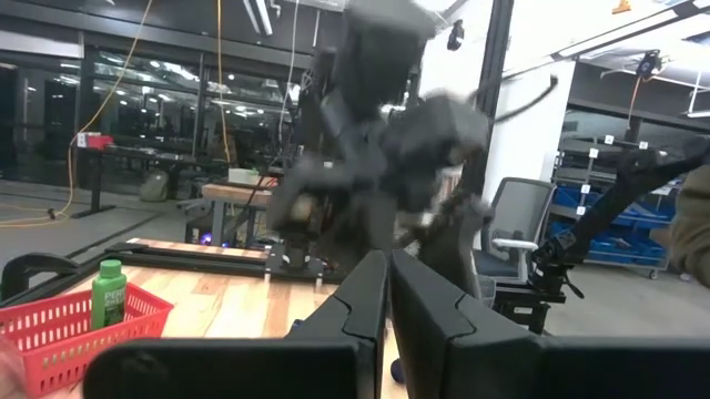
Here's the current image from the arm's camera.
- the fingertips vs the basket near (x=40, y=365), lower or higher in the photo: higher
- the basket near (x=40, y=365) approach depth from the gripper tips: 169 mm
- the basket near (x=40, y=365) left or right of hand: left
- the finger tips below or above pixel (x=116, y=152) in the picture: below
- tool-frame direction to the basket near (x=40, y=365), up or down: down
